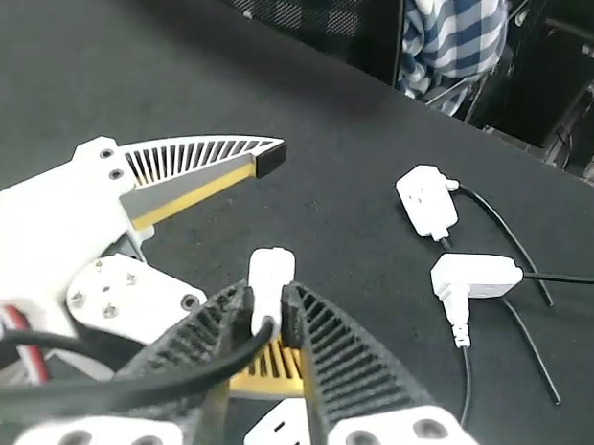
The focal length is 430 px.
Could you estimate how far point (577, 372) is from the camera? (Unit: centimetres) 26.8
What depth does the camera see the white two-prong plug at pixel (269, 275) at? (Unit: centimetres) 13.6
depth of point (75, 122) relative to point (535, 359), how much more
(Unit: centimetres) 7.6
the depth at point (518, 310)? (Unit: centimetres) 28.8
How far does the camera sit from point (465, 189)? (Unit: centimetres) 34.2
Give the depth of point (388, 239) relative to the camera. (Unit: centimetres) 31.0
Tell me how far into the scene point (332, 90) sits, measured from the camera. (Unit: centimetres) 39.5
